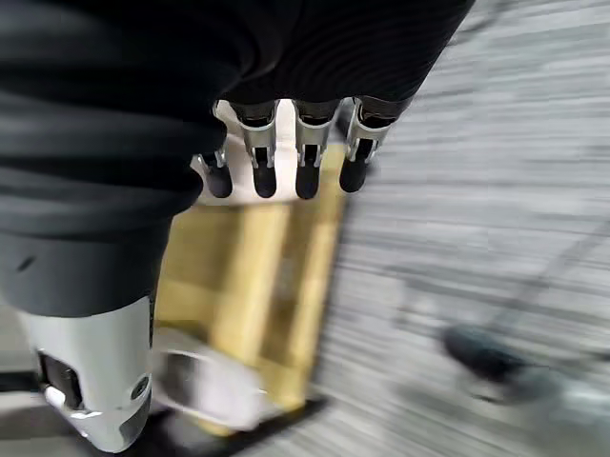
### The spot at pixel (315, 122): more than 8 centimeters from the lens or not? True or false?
True.

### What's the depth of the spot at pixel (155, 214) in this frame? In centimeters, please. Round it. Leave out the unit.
6

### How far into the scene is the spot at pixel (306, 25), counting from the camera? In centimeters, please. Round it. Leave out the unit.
6

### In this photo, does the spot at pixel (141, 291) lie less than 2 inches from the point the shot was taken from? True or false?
False.

